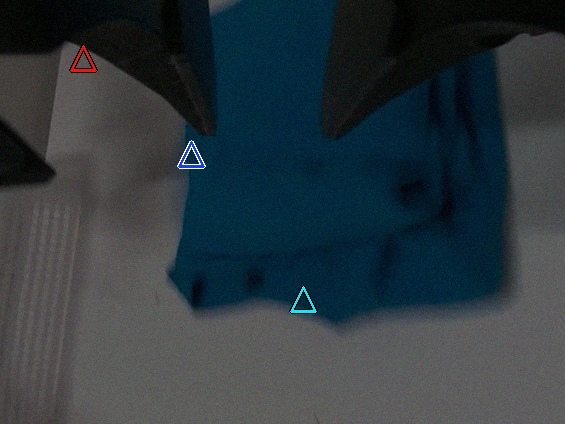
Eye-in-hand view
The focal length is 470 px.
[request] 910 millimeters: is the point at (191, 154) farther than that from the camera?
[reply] no
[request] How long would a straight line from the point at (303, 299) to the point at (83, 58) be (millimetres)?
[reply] 527 millimeters
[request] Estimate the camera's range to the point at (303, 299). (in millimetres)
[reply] 299 millimeters
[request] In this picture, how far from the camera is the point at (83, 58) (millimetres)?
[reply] 642 millimeters
